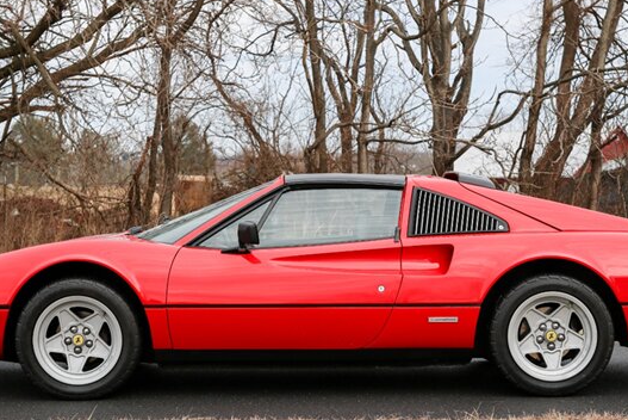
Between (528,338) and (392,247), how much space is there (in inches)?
38.3

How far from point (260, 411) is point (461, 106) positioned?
10.6 m

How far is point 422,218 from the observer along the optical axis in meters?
6.23

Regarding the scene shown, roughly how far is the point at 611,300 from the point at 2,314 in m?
3.62

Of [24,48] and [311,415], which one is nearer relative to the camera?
[311,415]

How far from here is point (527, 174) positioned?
1707 centimetres

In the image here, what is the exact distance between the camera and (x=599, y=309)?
6.03 metres

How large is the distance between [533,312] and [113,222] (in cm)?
1175

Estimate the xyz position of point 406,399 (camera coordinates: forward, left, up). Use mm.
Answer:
(6156, -556, -1130)

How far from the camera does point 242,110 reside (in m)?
15.8

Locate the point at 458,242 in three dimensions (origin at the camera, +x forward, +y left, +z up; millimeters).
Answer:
(6159, -858, -195)

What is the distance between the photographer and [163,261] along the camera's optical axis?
6.02 metres

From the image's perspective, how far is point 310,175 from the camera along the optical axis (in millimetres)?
6409

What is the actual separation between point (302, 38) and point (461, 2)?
10.1 ft

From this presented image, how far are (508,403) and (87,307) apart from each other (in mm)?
2509

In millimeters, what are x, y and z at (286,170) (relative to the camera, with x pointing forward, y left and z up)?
(16837, 447, 649)

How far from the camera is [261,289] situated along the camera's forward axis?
19.6ft

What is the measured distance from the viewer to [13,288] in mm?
5993

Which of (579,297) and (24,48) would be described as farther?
(24,48)

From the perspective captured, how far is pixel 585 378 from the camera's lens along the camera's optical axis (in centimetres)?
613

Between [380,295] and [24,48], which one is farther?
[24,48]
